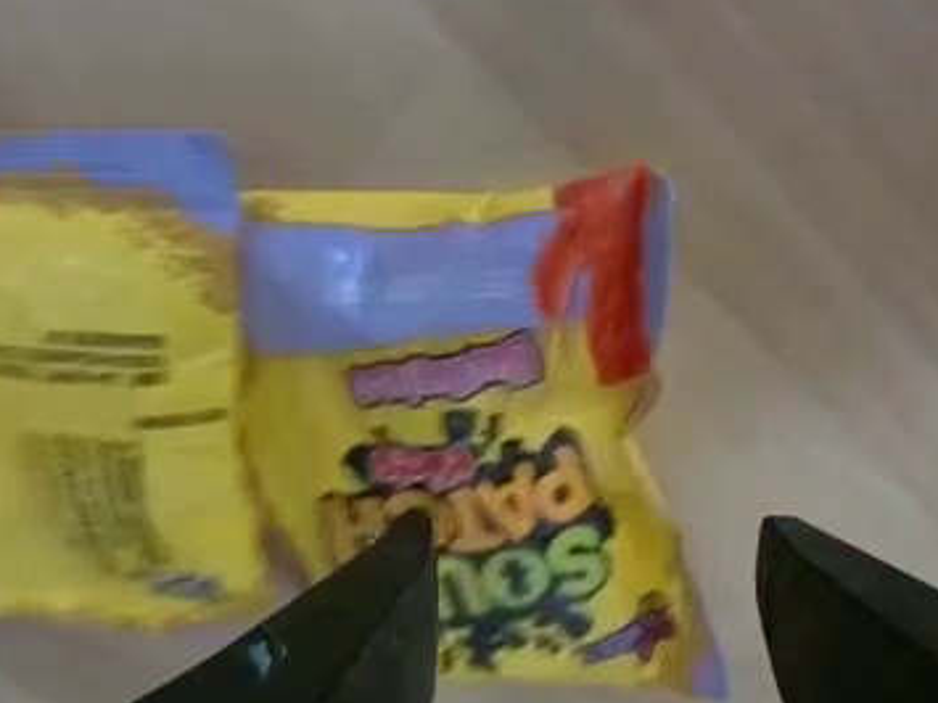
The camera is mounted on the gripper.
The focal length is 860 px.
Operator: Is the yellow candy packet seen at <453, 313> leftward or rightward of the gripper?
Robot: Left.
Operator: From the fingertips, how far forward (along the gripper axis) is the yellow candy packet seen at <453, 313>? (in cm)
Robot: 0.6 centimeters.
